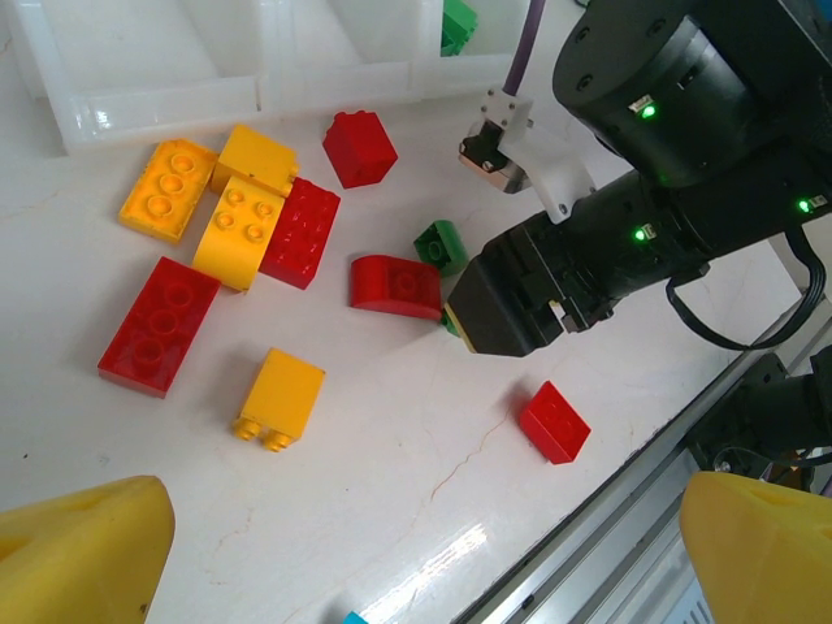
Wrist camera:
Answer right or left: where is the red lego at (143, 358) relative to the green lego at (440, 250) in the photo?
left
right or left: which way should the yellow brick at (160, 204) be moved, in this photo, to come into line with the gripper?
right
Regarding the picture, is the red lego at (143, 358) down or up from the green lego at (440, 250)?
down
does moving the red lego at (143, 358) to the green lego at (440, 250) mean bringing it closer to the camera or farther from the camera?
farther
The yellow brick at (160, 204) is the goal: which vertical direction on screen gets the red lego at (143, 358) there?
up
